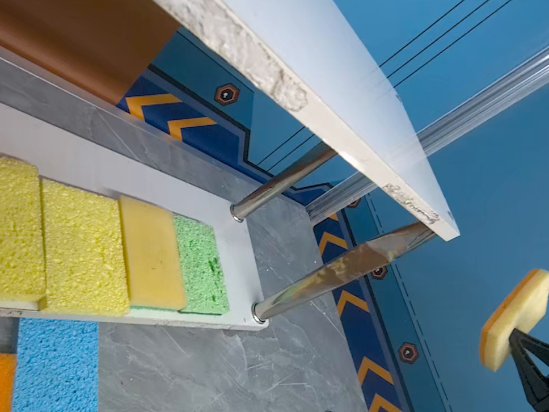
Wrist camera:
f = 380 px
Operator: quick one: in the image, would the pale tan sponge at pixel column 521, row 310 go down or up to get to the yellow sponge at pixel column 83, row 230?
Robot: Up
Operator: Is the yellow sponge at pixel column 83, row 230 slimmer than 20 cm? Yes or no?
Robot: Yes
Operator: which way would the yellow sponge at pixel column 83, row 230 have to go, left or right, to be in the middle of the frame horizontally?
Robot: Right
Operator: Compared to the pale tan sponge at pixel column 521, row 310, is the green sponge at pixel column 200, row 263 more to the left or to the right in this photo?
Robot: Left
